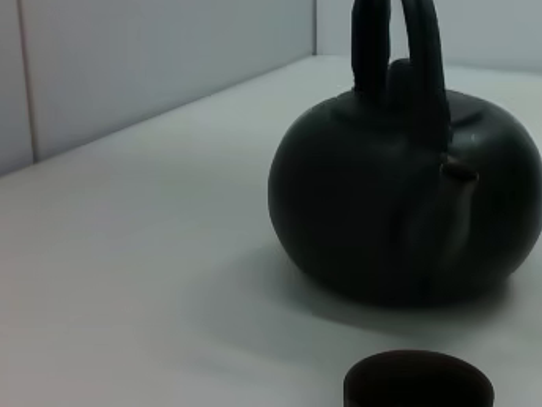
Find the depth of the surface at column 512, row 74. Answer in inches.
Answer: 35.1 inches
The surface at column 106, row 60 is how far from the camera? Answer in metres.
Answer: 0.708 metres
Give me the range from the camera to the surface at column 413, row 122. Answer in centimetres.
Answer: 40.6 centimetres
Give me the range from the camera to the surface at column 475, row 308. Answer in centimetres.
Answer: 44.2 centimetres
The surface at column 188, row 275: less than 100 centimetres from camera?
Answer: yes
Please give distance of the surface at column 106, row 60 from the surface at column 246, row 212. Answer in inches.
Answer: 8.2 inches
